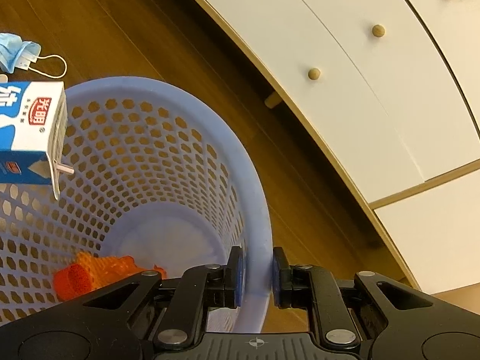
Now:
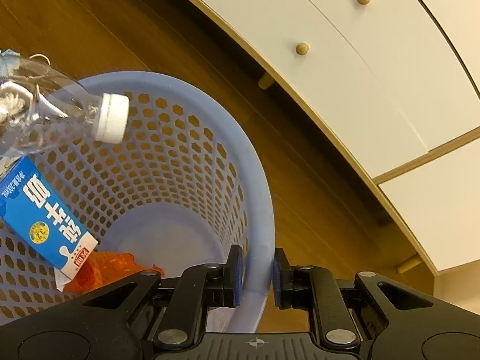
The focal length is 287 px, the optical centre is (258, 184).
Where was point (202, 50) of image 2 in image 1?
[214, 64]
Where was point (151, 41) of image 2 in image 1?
[166, 50]
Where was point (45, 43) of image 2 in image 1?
[61, 39]
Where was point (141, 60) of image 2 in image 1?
[155, 69]
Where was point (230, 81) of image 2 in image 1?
[240, 98]
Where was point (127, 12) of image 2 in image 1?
[145, 18]
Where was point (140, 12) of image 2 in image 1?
[157, 19]
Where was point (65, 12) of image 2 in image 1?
[84, 11]
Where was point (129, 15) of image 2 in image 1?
[146, 21]
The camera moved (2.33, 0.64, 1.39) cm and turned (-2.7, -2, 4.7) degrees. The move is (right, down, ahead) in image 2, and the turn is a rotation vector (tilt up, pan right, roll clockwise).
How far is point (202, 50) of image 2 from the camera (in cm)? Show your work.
Match in image 1: (214, 64)
Lens distortion: too large to triangulate
Depth ≈ 57.8 cm
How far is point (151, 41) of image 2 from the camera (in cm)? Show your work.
Match in image 1: (166, 50)
Lens distortion: too large to triangulate
Depth ≈ 50.0 cm
